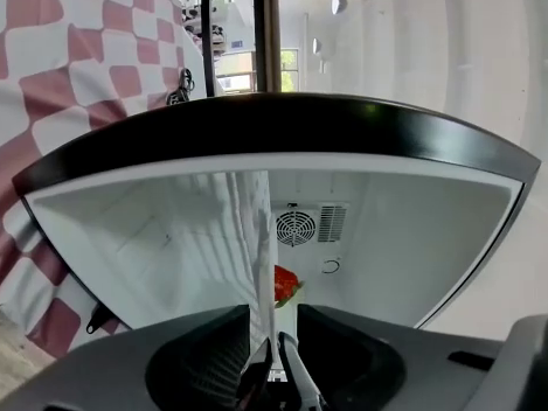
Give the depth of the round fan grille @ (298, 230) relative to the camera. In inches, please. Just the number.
12.8
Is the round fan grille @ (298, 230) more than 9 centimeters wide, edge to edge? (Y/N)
N
